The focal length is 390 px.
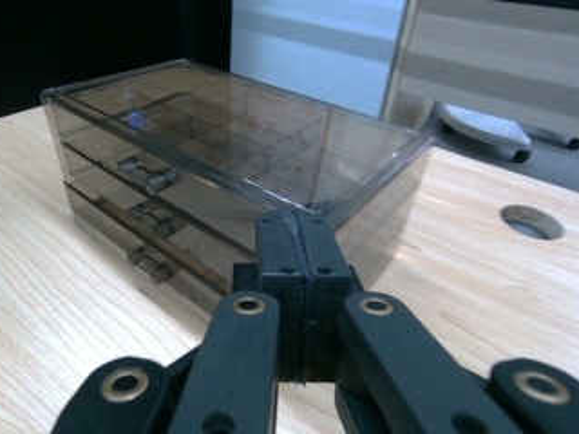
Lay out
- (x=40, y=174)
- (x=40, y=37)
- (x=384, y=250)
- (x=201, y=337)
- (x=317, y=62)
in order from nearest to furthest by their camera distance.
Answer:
1. (x=201, y=337)
2. (x=384, y=250)
3. (x=40, y=174)
4. (x=40, y=37)
5. (x=317, y=62)

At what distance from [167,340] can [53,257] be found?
11.9 centimetres

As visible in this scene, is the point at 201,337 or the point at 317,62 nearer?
the point at 201,337

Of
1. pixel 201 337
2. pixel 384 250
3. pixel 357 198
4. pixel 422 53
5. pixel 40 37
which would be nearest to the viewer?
pixel 357 198

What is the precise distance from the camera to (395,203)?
23.4 cm

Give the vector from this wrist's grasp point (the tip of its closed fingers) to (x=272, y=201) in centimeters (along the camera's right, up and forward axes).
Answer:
(-0.7, 1.3, 6.5)

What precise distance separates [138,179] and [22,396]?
132 mm

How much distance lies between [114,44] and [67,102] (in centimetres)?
117.1

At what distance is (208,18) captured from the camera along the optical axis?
1411mm

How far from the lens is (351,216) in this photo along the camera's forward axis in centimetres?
17.8

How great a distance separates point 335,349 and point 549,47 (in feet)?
4.488

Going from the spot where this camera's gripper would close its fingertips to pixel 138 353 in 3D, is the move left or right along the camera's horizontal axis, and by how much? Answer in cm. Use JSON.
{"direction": "left", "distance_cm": 8.7}

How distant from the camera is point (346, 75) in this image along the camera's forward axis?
1411mm

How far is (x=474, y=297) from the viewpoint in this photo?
28.5 cm

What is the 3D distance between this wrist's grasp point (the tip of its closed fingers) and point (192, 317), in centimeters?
16.0

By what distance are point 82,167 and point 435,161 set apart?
1.147ft

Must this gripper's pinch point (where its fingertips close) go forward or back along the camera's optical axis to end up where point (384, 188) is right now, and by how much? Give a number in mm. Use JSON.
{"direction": "forward", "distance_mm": 89}

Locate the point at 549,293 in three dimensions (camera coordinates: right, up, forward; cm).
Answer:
(18.4, -5.5, 29.6)

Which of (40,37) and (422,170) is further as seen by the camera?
(40,37)

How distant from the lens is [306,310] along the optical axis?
0.075 metres

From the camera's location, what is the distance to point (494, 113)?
1281mm

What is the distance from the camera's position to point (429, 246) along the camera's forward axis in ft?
1.066

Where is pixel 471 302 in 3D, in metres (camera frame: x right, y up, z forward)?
(0.124, -0.059, 0.281)

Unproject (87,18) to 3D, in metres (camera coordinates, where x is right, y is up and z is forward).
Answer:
(-0.609, 0.599, 1.129)

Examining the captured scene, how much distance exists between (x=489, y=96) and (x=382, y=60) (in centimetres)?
34.9

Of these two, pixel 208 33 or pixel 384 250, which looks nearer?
pixel 384 250

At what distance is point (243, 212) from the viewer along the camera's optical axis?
7.33 inches
